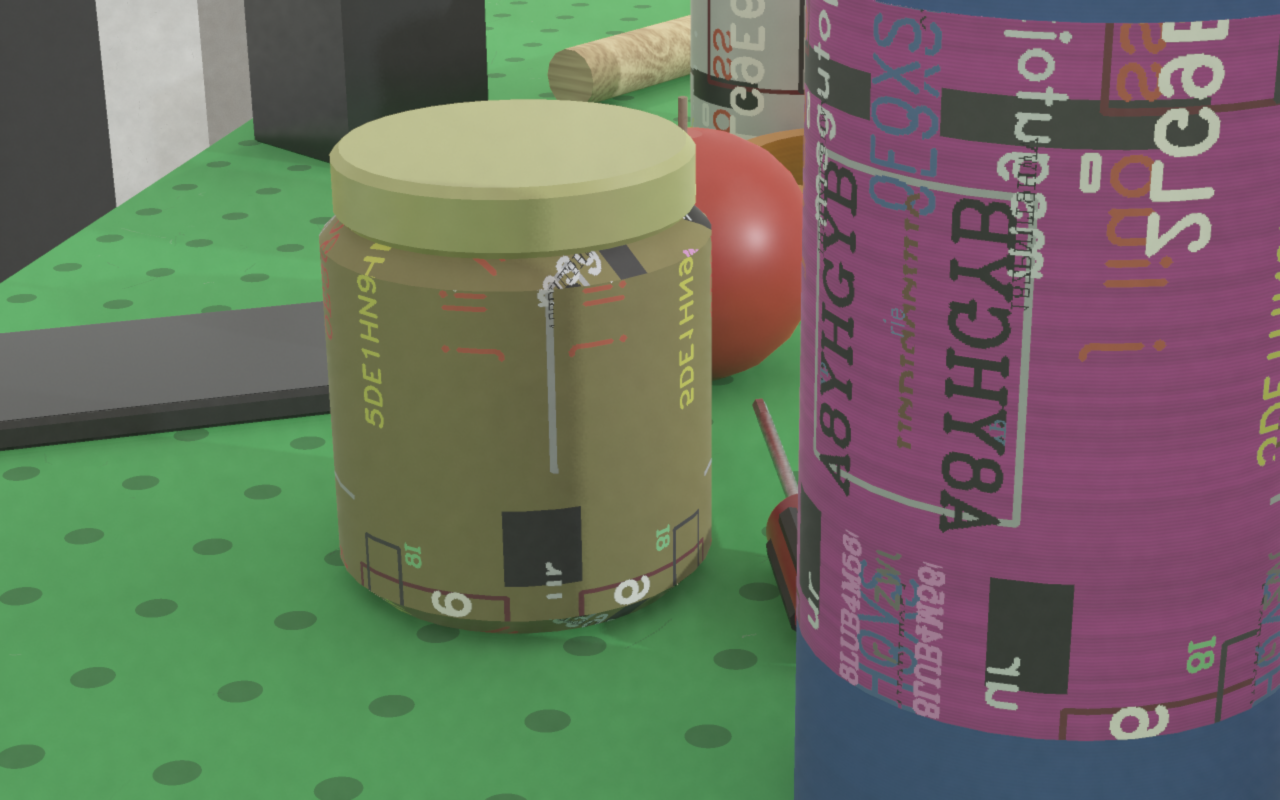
Find the distance between the jar near (519, 361) and the camera. I need it in cm.

44.3

Please tell me whether pixel (98, 147) or pixel (941, 780) is farther from the camera.

pixel (98, 147)

How far into the scene is pixel (503, 368), counting from the camera in cm?

44.4

What distance is there between the jar near (519, 361) and pixel (339, 49) in cm?

39.7

Tell me if pixel (339, 49) is farther away than pixel (414, 152). Yes or no?

yes

Depth reading at pixel (683, 34) in cm?

94.6

